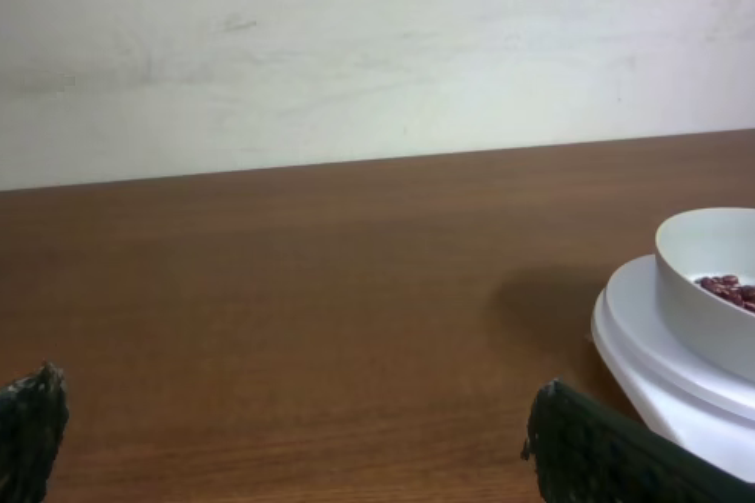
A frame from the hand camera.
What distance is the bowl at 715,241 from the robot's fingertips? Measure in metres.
About 0.331 metres

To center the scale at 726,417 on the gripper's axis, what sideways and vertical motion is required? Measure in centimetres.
Right 20.9 centimetres, down 12.0 centimetres

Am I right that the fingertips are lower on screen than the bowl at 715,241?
Yes

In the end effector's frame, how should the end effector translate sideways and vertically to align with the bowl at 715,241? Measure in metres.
Right 0.254 metres, down 0.070 metres

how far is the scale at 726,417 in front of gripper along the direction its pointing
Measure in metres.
About 0.108 metres

